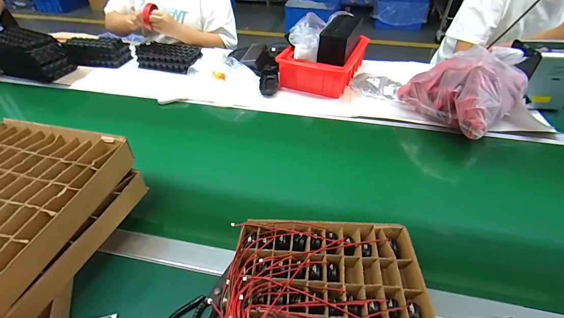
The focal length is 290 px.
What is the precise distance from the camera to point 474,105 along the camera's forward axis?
589mm

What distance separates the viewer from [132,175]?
46.2 cm

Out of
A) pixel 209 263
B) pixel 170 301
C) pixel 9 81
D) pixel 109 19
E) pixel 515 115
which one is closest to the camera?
pixel 170 301

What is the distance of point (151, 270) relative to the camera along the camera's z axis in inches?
17.74

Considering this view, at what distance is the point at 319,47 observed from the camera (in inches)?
31.56

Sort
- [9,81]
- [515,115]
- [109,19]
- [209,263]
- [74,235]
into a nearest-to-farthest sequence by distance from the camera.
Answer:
[74,235]
[209,263]
[515,115]
[9,81]
[109,19]

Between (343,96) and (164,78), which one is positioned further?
(164,78)

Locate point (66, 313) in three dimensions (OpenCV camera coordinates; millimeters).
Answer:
(-282, 202, 380)

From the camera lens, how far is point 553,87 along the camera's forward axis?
72.8cm

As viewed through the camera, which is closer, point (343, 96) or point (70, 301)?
point (70, 301)

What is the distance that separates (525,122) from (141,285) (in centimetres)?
87.4

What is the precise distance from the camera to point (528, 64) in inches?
27.67

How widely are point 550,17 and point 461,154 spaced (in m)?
0.684

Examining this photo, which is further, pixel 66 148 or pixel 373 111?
pixel 373 111

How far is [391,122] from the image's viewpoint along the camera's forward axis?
2.409 feet

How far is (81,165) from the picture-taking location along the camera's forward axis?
41.9cm

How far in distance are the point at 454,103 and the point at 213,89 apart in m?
0.603

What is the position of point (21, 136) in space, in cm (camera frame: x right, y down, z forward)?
(-42.1, -3.6, 46.9)

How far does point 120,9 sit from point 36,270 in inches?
49.14

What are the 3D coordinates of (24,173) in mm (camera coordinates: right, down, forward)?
(-358, 19, 404)

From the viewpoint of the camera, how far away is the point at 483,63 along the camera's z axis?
608 mm

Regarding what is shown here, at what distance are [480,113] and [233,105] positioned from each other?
1.880 ft

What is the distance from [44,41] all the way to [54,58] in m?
0.053
